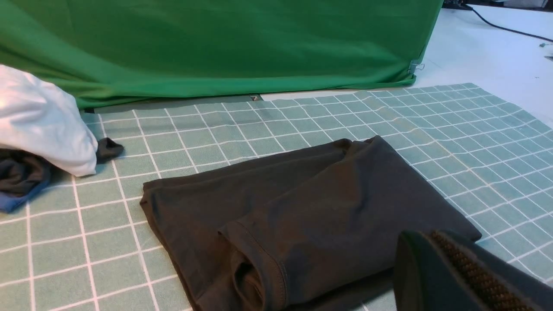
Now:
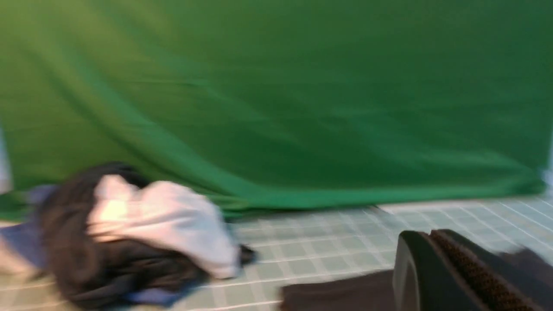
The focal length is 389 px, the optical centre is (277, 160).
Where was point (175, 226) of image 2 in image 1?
[16, 122]
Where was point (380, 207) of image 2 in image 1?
[258, 95]
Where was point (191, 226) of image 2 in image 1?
[37, 121]
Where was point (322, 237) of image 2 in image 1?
[196, 128]
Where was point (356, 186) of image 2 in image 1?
[236, 73]
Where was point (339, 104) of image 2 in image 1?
out of view
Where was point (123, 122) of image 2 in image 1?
out of view
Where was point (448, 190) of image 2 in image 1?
[325, 79]
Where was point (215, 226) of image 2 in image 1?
[70, 120]
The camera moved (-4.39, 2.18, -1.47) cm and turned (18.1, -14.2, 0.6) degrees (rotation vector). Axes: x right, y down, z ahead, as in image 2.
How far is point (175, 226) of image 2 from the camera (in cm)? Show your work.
In image 1: (16, 122)
Lens distortion: small
Without the rotation = (16, 122) rotated by (-18.1, 14.2, -0.6) degrees = (135, 246)
Shift in x = 135 - 175 = -40 px
Pixels from centre = 135 - 277 = -142 px
Depth = (focal length * move right - pixels from centre * move ahead) / shift = (389 * (-4.39) - (-142) * (-1.47)) / (-40) = (-1707.71 - 208.74) / (-40) = -1916.45 / (-40) = 47.9 cm
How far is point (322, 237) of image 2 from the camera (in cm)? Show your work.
In image 1: (196, 128)
Lens distortion: small
Without the rotation = (196, 128) rotated by (-18.1, 14.2, -0.6) degrees = (294, 253)
Shift in x = 294 - 322 = -28 px
Pixels from centre = 294 - 277 = 17 px
Depth = (focal length * move right - pixels from centre * move ahead) / shift = (389 * (-4.39) - 17 * (-1.47)) / (-28) = (-1707.71 - (-24.99)) / (-28) = -1682.72 / (-28) = 60.1 cm
